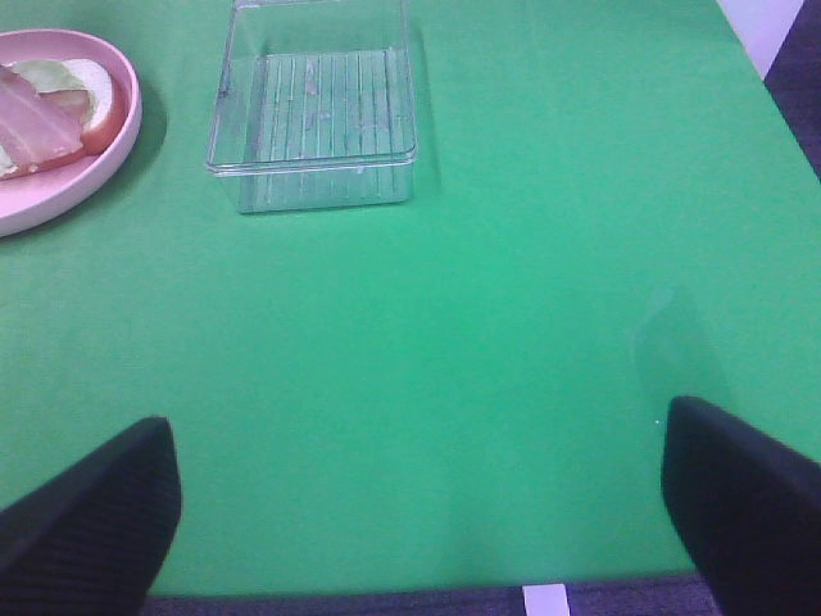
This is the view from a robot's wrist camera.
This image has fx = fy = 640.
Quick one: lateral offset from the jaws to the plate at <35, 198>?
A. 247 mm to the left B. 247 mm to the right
A.
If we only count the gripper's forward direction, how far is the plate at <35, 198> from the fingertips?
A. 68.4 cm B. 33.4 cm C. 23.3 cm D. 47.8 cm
B.
